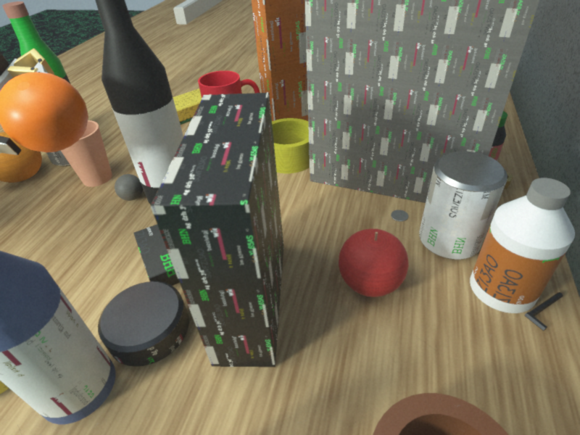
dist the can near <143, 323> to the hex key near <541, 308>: 16.0 inches
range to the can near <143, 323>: 15.1 inches
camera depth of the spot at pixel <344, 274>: 16.4 inches
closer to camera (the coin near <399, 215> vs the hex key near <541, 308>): The hex key
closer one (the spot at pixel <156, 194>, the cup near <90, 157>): The spot at pixel <156, 194>
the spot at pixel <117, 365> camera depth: 15.4 inches
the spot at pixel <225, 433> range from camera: 13.3 inches
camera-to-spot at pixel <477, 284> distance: 16.6 inches
